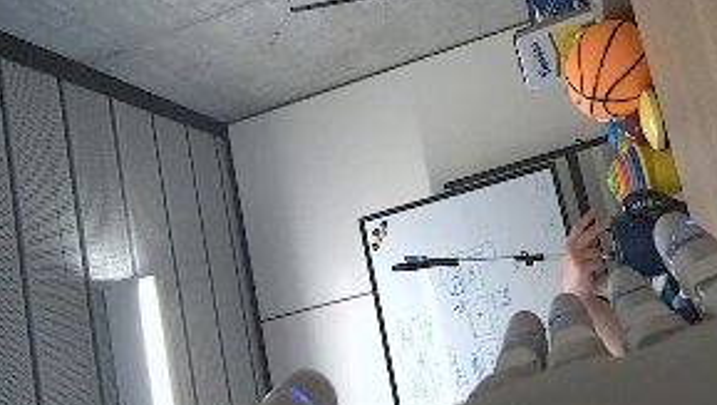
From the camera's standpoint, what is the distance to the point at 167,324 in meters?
2.075

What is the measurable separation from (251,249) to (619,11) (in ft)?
6.982

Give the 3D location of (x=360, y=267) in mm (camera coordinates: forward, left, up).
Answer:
(2411, -29, -260)

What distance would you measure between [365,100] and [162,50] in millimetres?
832

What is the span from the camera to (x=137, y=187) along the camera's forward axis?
2.128 meters

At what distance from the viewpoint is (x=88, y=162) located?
1970 mm

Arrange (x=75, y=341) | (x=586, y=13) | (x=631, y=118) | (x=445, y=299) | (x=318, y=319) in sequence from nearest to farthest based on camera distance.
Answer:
(x=631, y=118)
(x=586, y=13)
(x=75, y=341)
(x=445, y=299)
(x=318, y=319)

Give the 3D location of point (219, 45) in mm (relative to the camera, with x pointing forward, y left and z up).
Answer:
(2093, 470, 508)

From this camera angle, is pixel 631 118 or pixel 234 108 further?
pixel 234 108

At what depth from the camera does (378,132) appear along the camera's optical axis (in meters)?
2.466

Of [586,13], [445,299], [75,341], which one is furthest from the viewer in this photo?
[445,299]

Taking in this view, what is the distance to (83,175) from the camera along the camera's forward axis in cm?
194.0

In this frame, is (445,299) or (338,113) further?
(338,113)

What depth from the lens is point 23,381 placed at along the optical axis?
62.17 inches

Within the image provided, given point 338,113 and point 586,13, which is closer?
point 586,13

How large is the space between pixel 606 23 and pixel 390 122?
71.45 inches

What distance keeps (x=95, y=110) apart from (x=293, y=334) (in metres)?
1.094

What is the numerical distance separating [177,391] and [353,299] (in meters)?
0.741

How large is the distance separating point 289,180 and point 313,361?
0.748 meters

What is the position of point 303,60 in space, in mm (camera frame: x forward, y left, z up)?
(2287, 196, 516)

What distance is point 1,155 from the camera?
171.4 cm

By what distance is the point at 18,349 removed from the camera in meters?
1.593

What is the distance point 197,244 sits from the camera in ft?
7.626
